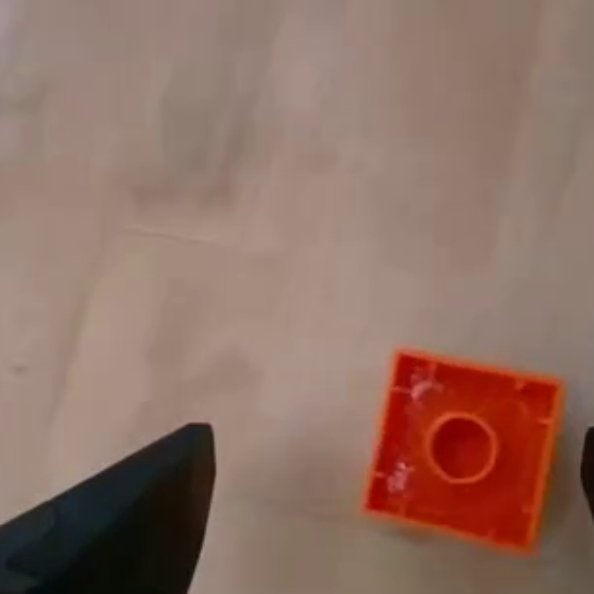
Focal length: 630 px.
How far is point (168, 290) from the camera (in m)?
0.152
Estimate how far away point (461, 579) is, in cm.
13.1
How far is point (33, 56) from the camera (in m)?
0.167
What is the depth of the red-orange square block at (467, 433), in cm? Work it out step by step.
Physical size ≈ 3.2 cm
Edges: (447, 532), (481, 365)
Size in the image = √((481 − 447)² + (532 − 365)²) = 170 px
Depth = focal length × physical size ÷ size in the image = 630 × 3.2 ÷ 170 = 11.9 cm
